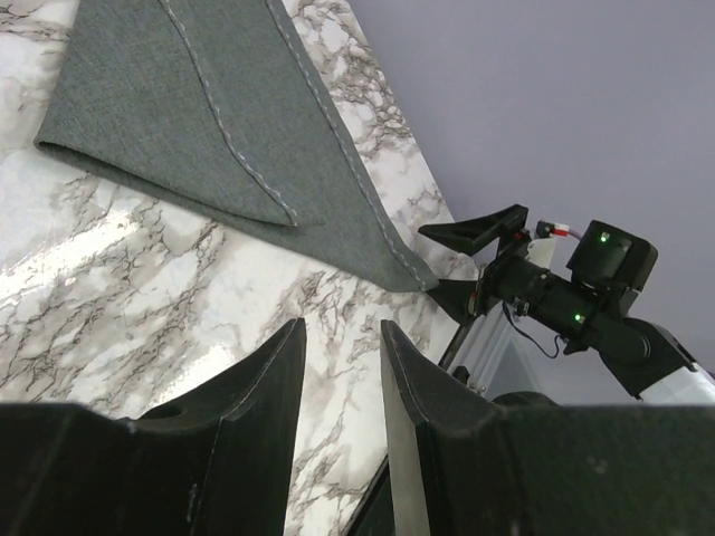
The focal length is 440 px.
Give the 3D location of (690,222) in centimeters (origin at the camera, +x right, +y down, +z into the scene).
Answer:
(43.6, -6.7, 57.0)

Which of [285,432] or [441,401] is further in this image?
[285,432]

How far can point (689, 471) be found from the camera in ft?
0.100

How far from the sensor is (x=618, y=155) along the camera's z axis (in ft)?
1.877

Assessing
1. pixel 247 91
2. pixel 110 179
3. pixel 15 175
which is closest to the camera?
pixel 15 175

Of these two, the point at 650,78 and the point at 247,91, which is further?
the point at 650,78

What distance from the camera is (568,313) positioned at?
445mm

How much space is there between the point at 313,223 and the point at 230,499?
0.373 m

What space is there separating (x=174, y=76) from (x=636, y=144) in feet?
1.785

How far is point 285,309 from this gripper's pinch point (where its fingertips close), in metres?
0.285

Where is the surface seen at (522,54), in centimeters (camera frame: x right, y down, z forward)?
(21.1, -28.6, 56.5)

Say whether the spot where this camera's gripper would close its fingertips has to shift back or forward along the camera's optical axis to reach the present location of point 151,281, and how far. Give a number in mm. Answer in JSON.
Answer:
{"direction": "forward", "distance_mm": 187}

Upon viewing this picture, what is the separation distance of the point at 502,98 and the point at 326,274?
361 mm

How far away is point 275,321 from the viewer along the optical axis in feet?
1.358

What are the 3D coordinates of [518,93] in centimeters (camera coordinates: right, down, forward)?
(21.6, -24.5, 59.1)

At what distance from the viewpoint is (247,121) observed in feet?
1.409

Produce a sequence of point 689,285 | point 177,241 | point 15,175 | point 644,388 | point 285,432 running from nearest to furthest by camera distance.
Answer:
point 285,432 < point 15,175 < point 177,241 < point 644,388 < point 689,285

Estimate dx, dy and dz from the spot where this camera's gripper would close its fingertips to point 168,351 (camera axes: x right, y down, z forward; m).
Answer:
(-0.142, 0.041, 0.186)

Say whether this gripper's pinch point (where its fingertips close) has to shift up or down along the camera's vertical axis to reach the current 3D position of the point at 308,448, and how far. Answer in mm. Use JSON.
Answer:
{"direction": "down", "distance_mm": 148}

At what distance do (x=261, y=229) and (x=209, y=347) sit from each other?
0.121 metres

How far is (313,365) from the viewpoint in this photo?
0.437m

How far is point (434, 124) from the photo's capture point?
0.667 m

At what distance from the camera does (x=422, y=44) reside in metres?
0.615

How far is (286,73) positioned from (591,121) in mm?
394

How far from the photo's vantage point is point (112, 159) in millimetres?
302

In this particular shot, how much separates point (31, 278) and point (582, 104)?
2.021ft
